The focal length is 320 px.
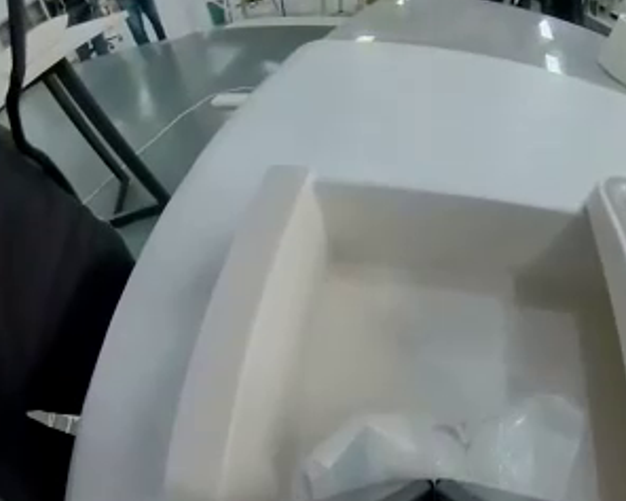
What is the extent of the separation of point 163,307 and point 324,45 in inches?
13.33

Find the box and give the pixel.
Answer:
(244, 358)

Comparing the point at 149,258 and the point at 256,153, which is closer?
the point at 149,258

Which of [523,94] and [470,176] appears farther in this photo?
[523,94]

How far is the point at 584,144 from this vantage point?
21.9 centimetres

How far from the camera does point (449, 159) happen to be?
0.732 ft

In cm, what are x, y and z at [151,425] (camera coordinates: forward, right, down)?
(15.8, -9.2, 8.6)

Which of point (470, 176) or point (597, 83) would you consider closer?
point (470, 176)

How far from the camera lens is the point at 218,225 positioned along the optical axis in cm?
22.5

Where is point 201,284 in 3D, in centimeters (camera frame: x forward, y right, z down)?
(20.0, -6.7, 1.8)

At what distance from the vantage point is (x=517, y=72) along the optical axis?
30.0 centimetres

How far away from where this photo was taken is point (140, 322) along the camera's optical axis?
195mm

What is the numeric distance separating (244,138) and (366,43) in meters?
0.21

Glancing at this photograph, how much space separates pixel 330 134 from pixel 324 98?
59mm

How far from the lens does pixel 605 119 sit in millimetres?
241

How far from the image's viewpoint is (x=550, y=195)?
18.9 cm

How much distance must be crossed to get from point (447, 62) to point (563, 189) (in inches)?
8.30

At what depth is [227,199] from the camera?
23.8 cm
